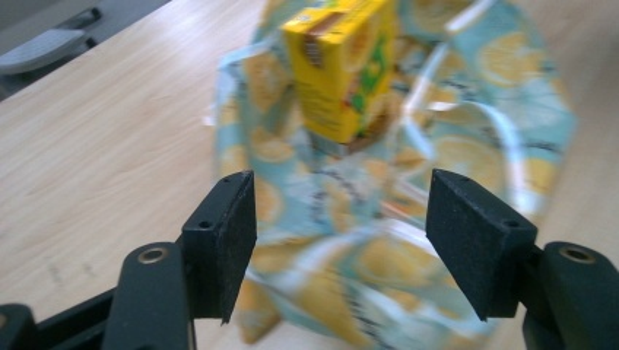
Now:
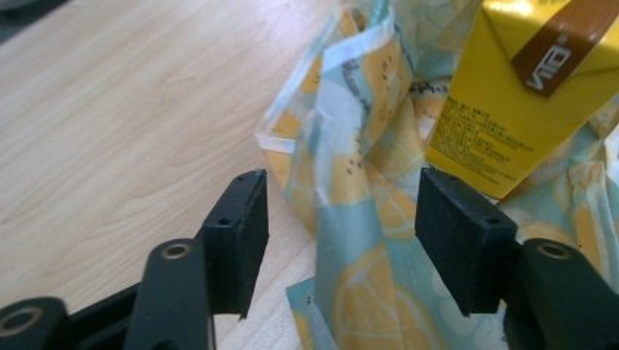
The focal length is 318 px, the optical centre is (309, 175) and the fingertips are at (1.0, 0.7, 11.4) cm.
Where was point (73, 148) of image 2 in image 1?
[81, 145]
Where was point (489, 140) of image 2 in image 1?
[318, 101]
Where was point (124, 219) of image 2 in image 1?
[114, 185]
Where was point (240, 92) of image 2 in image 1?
[199, 103]
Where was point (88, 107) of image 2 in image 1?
[93, 119]
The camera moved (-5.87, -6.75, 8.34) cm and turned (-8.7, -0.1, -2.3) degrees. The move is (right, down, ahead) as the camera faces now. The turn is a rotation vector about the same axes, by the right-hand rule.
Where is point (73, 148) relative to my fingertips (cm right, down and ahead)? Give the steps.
In image 1: (81, 145)
Lens distortion: small
With the camera's turn undone = (81, 145) rotated by (8.7, 0.1, 2.3) degrees = (78, 86)
Shift in y = 86 - 148 = -62 px
Pixels from centre = 86 - 175 = -89 px
Depth = (focal length · move down - pixels from centre · move ahead) / shift = (318 · (-6.75) - (-89) · 8.34) / (-62) = (-2146.5 - (-742.26)) / (-62) = -1404.24 / (-62) = 22.6 cm
Right of the camera ≈ -17.0 cm
Down from the camera ≈ -2.0 cm
From the fingertips = (right, down, depth) - fingertips = (-17.0, -2.0, 22.6) - (1.0, 0.7, 11.4) = (-18.0, -2.7, 11.2) cm
Between the fingers? no
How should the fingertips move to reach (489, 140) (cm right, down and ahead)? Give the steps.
In image 1: (318, 101)
Lens distortion: small
With the camera's turn undone = (318, 101) rotated by (8.7, 0.1, 2.3) degrees = (323, 48)
Shift in x = 323 - 489 = -166 px
Pixels from centre = 323 - 309 = 14 px
Depth = (focal length · move right - pixels from centre · move ahead) / shift = (318 · (-5.87) - 14 · 8.34) / (-166) = (-1866.66 - 116.76) / (-166) = -1983.42 / (-166) = 11.9 cm
Right of the camera = (x - centre x) · depth / focal length = (489 - 309) · 11.9 / 318 = 6.7 cm
Down from the camera = (y - centre y) · depth / focal length = (140 - 175) · 11.9 / 318 = -1.3 cm
From the fingertips = (right, down, depth) - fingertips = (6.7, -1.3, 11.9) - (1.0, 0.7, 11.4) = (5.7, -2.0, 0.5) cm
Between the fingers? no
